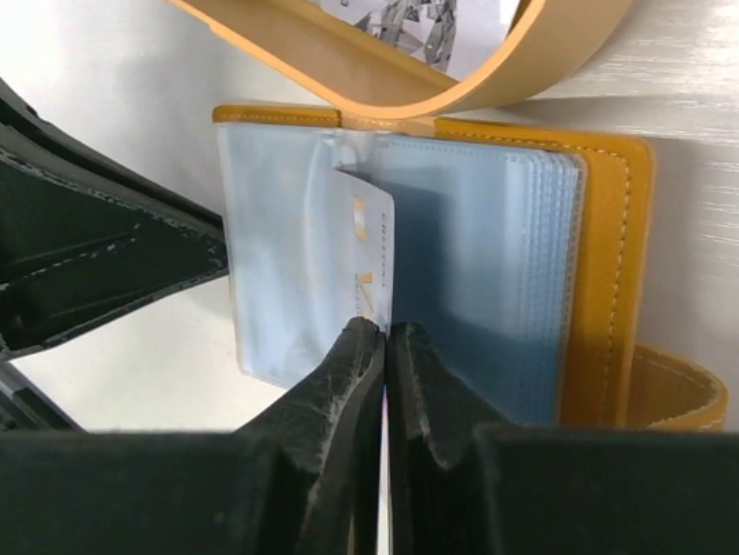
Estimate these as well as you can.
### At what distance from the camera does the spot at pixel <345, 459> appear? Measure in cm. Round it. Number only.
7

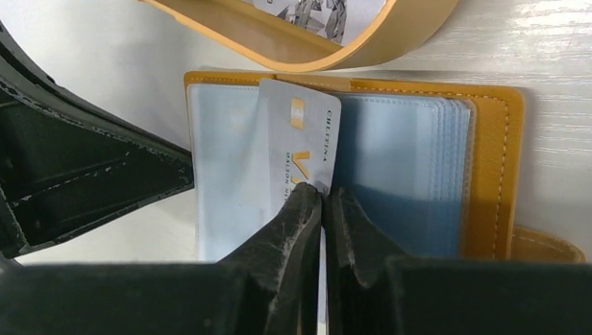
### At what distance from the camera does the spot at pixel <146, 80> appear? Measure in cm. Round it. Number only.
25

